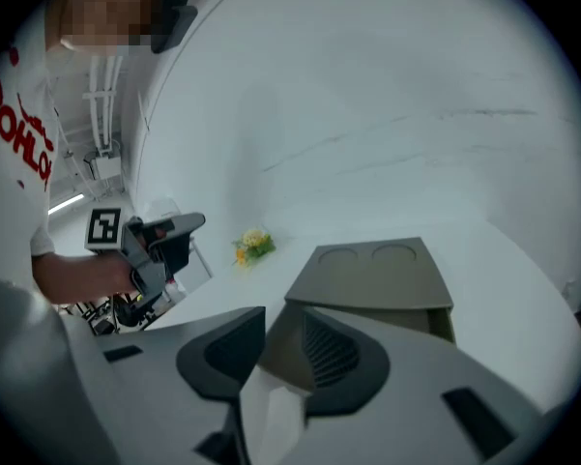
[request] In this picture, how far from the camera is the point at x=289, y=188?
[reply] Roughly 49.9 centimeters
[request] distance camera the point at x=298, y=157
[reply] Roughly 43.5 centimeters
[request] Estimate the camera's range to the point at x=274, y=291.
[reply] Roughly 31.9 centimeters
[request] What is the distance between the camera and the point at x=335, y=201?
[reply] Roughly 44.3 centimeters
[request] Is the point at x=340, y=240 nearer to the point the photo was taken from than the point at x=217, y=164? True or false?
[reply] True
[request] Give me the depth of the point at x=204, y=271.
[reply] Roughly 119.1 centimeters
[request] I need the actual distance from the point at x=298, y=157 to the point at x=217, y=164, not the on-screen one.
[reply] Roughly 42.0 centimeters
